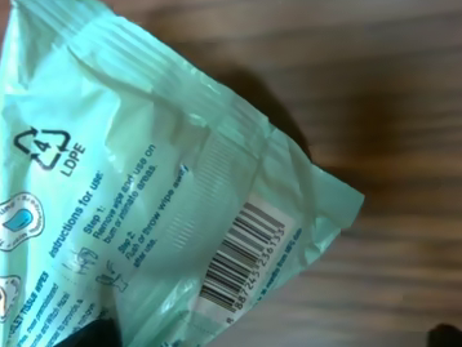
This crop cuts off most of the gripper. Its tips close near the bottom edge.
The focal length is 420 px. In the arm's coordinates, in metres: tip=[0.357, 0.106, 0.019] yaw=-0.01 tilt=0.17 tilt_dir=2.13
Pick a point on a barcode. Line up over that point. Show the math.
Barcode: at (244, 259)
Spot straight below the gripper: (284, 281)
Gap right in the image ≈ -0.006 m
Gap up in the image ≈ 0.019 m
Image right, in the arm's axes = (cos(yaw), sin(yaw)) = (cos(-0.01), sin(-0.01)) = (1.000, -0.010)
Image up, in the arm's axes = (-sin(yaw), cos(yaw)) = (0.010, 1.000)
Move = gap right × image right + gap up × image up = -0.006 × (1.000, -0.010) + 0.019 × (0.010, 1.000) = (-0.006, 0.019) m
New position = tip + move = (0.357, 0.106) + (-0.006, 0.019) = (0.351, 0.125) m
Length of the move = √((-0.006)² + 0.019²) = 0.01992 m
Lined up already (within 0.02 m)? 0.01992 < 0.02, so yes
